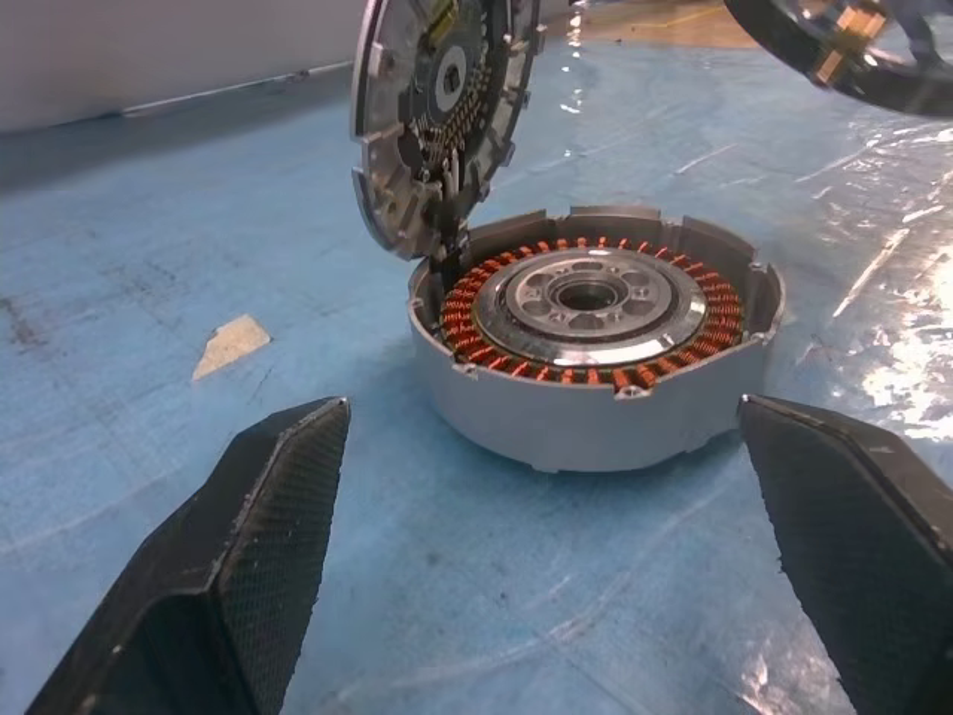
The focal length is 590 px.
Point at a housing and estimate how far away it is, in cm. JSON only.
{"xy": [597, 350], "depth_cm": 13.8}
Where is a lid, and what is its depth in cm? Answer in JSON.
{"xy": [440, 119], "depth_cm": 15.0}
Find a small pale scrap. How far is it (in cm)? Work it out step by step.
Location: (233, 341)
Edges: (198, 360), (261, 326)
Span in the image = √((261 − 198)² + (360 − 326)²) = 72 px
Actual span ≈ 2.4 cm
Distance from the camera = focal length × actual span / span in the image = 590 × 2.4 / 72 = 19.7 cm
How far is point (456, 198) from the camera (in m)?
0.170
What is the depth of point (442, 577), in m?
0.123
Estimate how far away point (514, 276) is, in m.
0.169
